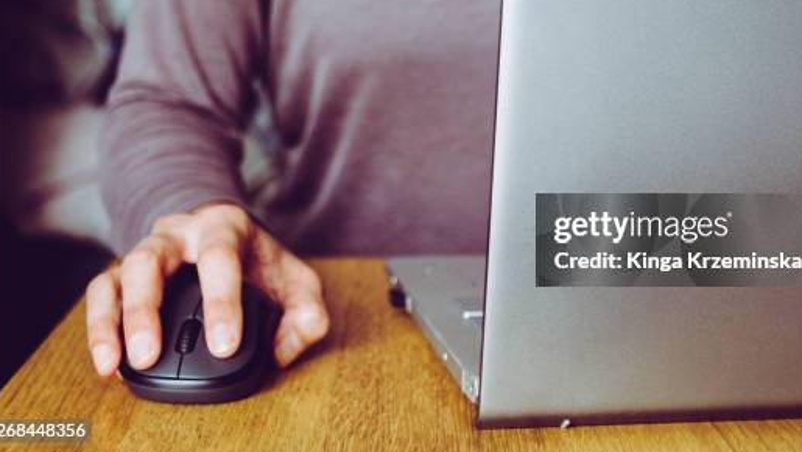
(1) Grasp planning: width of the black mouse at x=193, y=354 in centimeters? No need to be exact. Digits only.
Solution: 7
